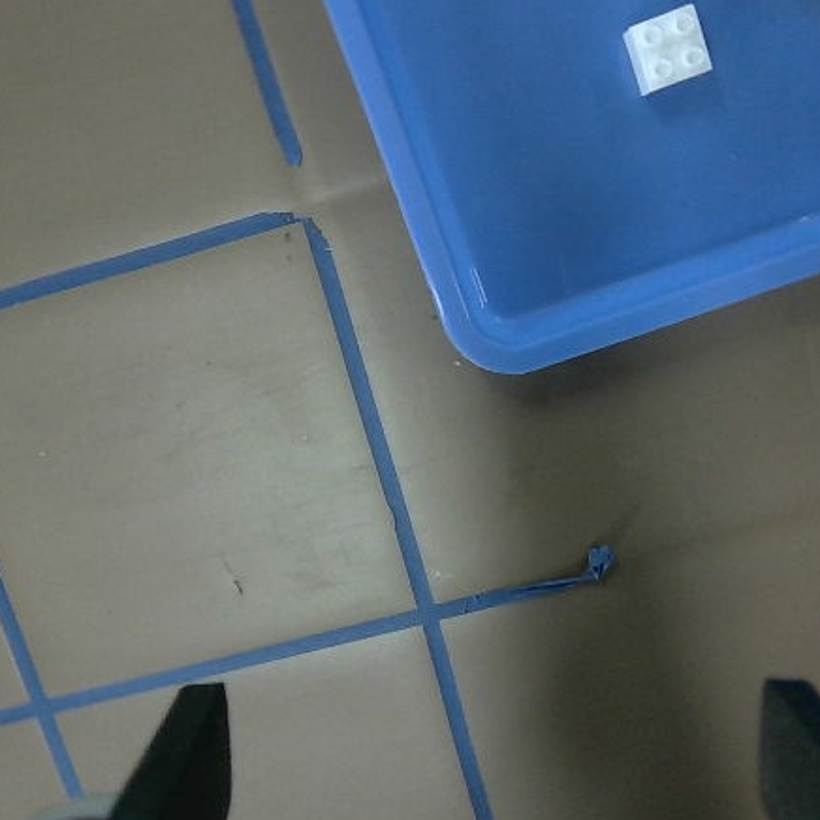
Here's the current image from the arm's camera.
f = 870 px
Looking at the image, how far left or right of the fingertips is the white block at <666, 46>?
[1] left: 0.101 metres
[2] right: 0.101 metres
2
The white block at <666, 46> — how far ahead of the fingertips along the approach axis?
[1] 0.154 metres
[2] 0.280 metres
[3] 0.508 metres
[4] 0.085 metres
2
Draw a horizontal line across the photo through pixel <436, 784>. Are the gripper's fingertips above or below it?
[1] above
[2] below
1
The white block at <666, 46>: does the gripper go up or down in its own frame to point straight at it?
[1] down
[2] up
2
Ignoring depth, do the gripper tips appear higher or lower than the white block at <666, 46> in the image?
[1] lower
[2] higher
1
